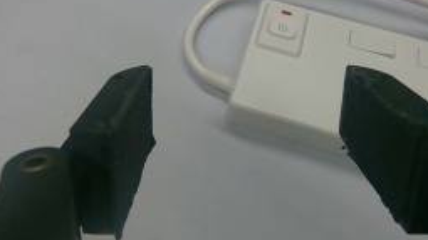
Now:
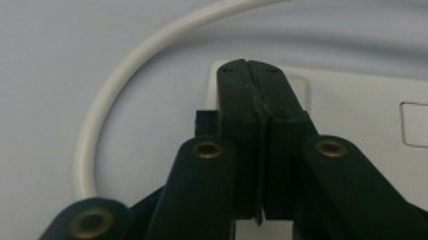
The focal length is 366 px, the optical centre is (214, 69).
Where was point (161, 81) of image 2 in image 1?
[229, 15]
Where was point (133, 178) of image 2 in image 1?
[210, 53]
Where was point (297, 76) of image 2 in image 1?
[303, 12]
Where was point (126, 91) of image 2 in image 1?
[211, 16]
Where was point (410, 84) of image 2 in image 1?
[356, 24]
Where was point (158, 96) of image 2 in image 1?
[227, 21]
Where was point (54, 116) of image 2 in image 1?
[171, 20]
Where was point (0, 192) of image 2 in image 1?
[141, 47]
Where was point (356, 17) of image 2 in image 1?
[339, 5]
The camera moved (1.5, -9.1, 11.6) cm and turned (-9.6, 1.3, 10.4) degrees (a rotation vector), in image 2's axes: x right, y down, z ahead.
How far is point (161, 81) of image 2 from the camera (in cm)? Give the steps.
Same point in image 1: (229, 15)
Lens distortion: small
With the camera's turn undone = (229, 15) rotated by (9.6, -1.3, -10.4) degrees = (205, -51)
Parallax in y = -51 - 81 = -132 px
Pixels from centre = -51 - 69 = -120 px
Depth = (focal length * move down - pixels from centre * move ahead) / parallax = (366 * (-9.1) - (-120) * 11.6) / (-132) = (-3330.6 - (-1392)) / (-132) = -1938.6 / (-132) = 14.7 cm
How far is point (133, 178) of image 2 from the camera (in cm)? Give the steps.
Same point in image 1: (210, 53)
Lens distortion: small
With the camera's turn undone = (210, 53) rotated by (9.6, -1.3, -10.4) degrees = (193, -7)
Parallax in y = -7 - 178 = -185 px
Pixels from centre = -7 - 69 = -76 px
Depth = (focal length * move down - pixels from centre * move ahead) / parallax = (366 * (-9.1) - (-76) * 11.6) / (-185) = (-3330.6 - (-881.6)) / (-185) = -2449 / (-185) = 13.2 cm
